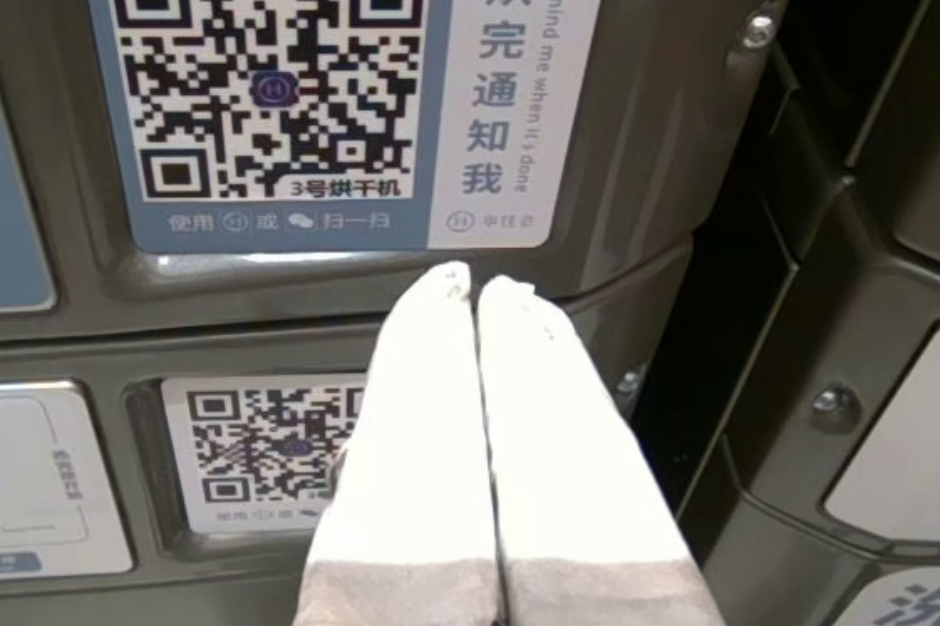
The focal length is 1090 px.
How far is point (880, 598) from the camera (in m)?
0.436
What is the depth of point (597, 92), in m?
0.252
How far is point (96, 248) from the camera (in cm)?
26.2
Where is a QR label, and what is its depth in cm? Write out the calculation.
Pixel: (272, 42)
Edge pixels: (123, 79), (423, 79)
Size in the image = 423 - 123 = 300 px
True size: about 6.5 cm
Distance from the camera = focal length * true size / size in the image = 1090 * 6.5 / 300 = 23.6 cm
